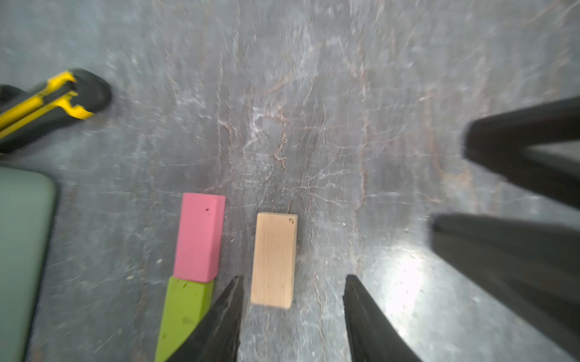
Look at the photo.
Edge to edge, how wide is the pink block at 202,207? 32 millimeters.
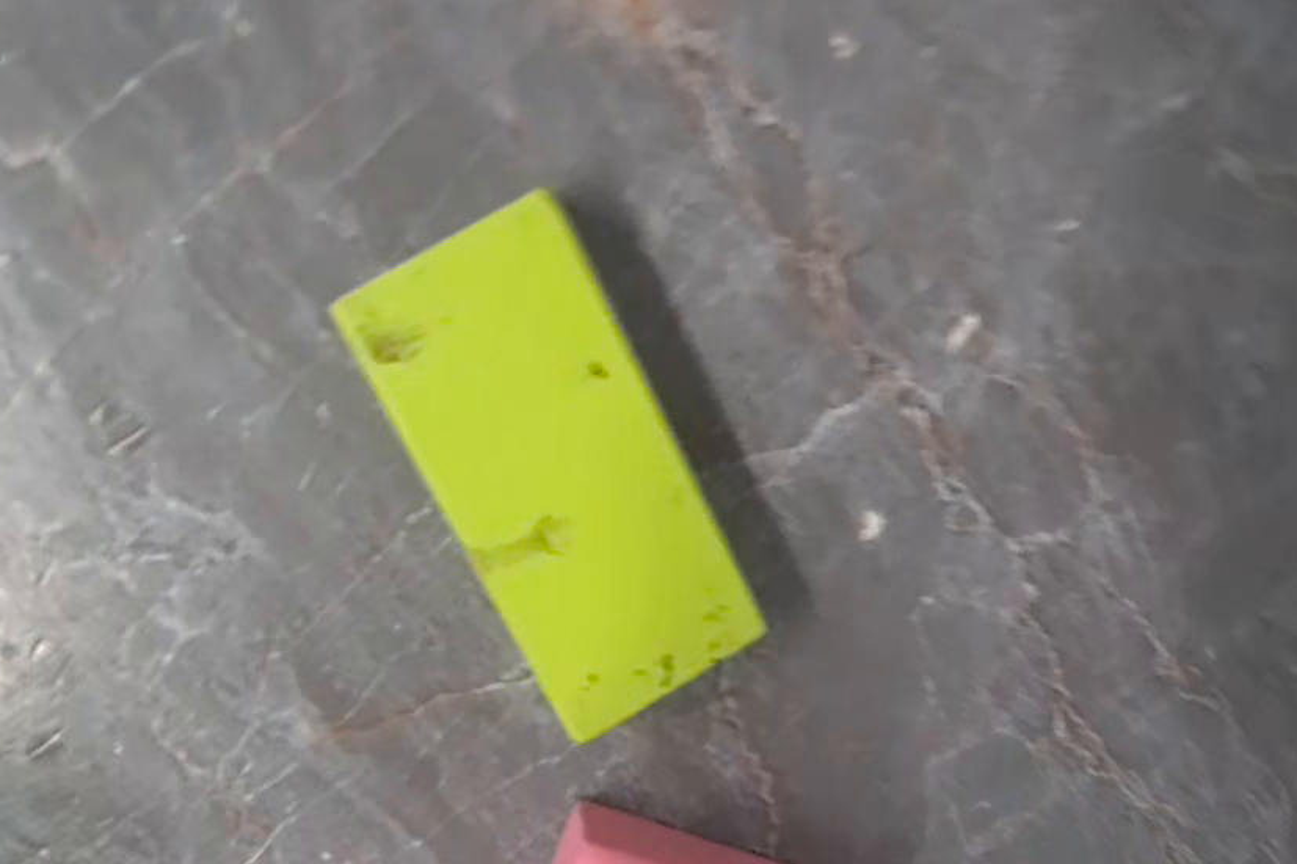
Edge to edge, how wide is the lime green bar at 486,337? 29 millimeters.
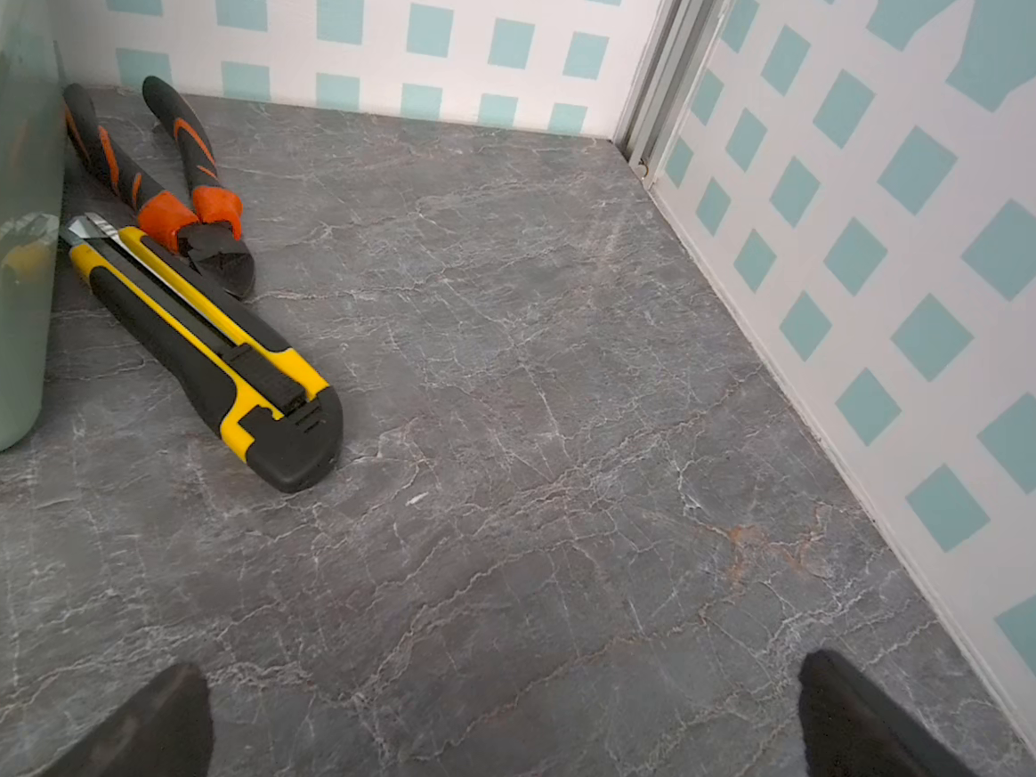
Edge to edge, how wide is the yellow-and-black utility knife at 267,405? 35 millimeters.
